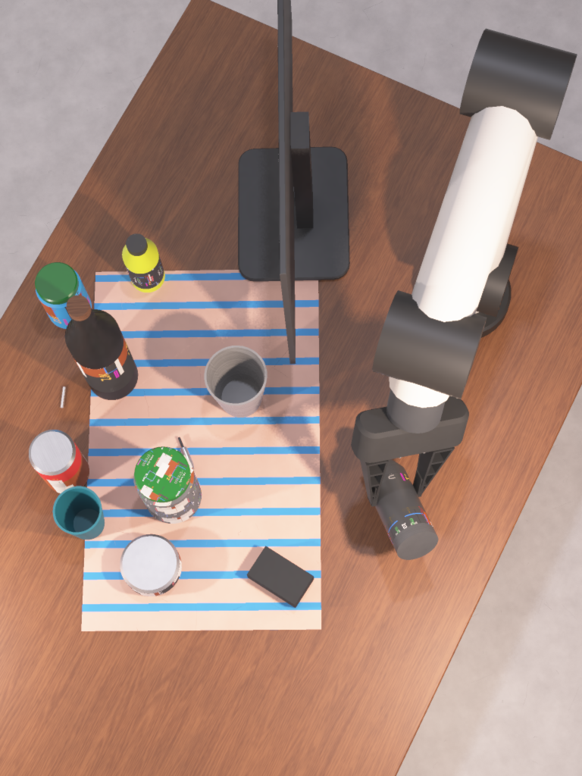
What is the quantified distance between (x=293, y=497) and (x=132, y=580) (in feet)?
0.86

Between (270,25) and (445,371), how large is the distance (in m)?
1.53

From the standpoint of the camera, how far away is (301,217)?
2.19 metres

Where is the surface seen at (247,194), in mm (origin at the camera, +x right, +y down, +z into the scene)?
(-67, -299, 2250)

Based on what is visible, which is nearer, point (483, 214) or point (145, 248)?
point (483, 214)

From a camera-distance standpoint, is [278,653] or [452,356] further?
[278,653]

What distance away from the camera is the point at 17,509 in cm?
212.8

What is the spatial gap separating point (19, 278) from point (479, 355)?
1.12 meters

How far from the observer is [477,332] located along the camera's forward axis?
1739mm

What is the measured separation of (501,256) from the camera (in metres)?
2.02

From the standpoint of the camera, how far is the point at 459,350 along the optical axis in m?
1.73

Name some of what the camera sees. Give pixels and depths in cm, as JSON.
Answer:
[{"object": "box", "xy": [280, 577], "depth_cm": 205.5}, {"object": "bottle", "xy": [405, 514], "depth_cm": 194.6}]

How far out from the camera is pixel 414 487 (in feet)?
6.59

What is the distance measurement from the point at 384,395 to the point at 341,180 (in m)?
0.35

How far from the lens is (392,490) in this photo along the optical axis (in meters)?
1.97

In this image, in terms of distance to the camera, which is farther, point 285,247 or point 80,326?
point 80,326

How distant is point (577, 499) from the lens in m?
2.74

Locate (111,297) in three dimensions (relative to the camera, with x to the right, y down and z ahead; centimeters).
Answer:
(-27.3, -13.8, 221.9)
